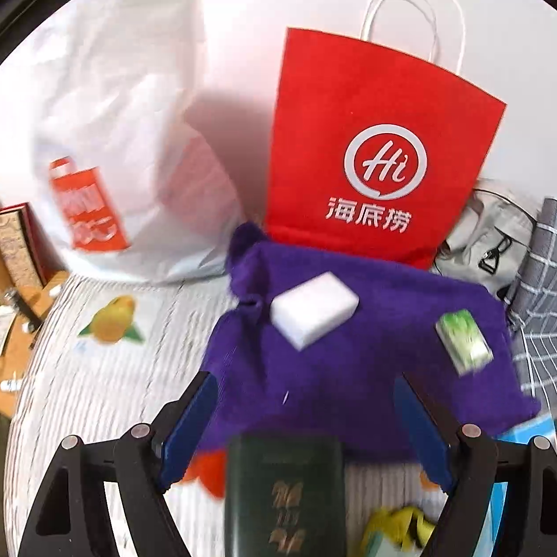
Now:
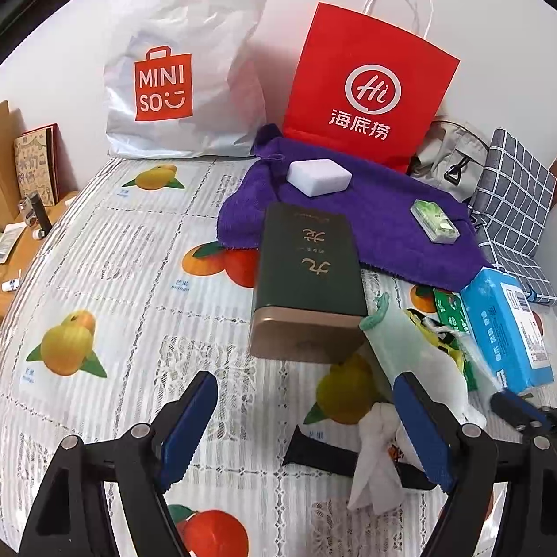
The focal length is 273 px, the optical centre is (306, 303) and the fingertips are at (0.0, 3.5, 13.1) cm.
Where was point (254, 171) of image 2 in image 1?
[222, 332]
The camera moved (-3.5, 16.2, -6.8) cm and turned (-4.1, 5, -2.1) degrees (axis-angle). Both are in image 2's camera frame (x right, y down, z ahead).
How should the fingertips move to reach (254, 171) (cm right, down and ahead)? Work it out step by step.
Match in image 1: (222, 332)
Lens distortion: too large to triangulate
Estimated depth ≈ 28.4 cm
Right of the camera ≈ -5.9 cm
Down from the camera ≈ -15.1 cm
Offset = (right, down, depth) - fingertips = (-5.9, -15.1, 28.4) - (0.0, 3.5, 13.1) = (-5.9, -18.6, 15.3) cm
Is that point where the fingertips would close? no
